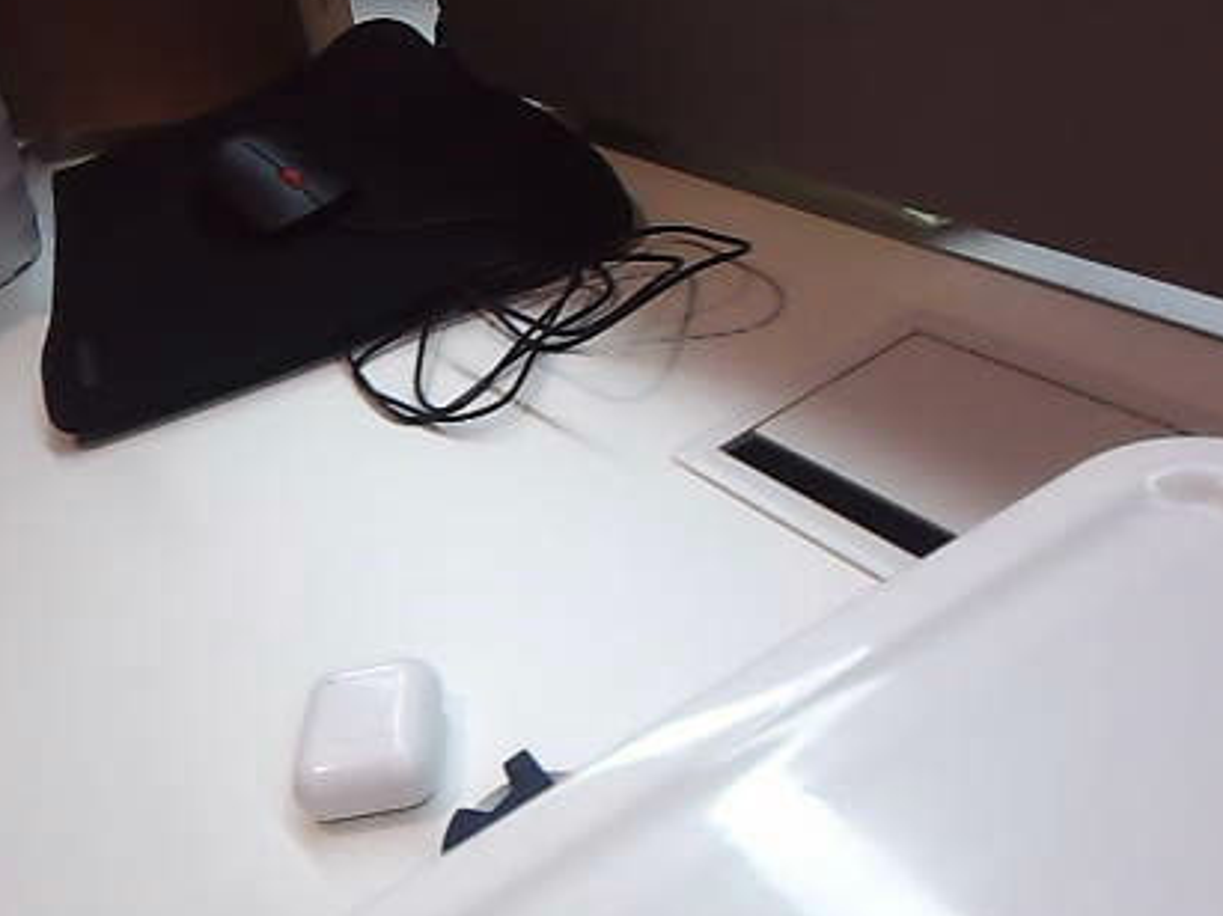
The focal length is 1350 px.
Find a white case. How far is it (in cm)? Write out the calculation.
Location: (370, 739)
Edges: (300, 750), (447, 731)
Size in the image = √((447 − 300)² + (750 − 731)²) = 148 px
True size ≈ 4.4 cm
Distance = focal length × true size ÷ size in the image = 1350 × 4.4 ÷ 148 = 40.1 cm
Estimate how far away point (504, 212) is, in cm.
64.8
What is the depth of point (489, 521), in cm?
50.1
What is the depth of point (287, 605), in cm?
49.7
